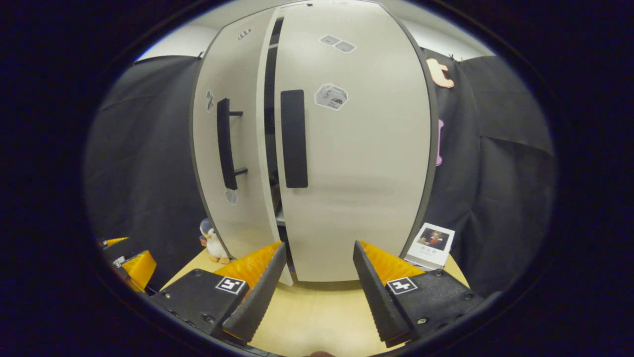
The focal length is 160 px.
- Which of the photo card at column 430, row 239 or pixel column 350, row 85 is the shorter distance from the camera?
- Pixel column 350, row 85 is in front.
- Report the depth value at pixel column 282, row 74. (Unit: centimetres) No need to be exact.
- Its depth is about 17 cm.
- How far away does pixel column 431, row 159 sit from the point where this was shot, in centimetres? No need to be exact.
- 20 cm.
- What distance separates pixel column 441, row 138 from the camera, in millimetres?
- Maybe 590 mm.
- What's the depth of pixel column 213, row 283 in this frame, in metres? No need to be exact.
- Roughly 0.05 m from the viewpoint.
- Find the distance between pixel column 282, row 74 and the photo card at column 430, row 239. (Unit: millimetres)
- Around 737 mm.
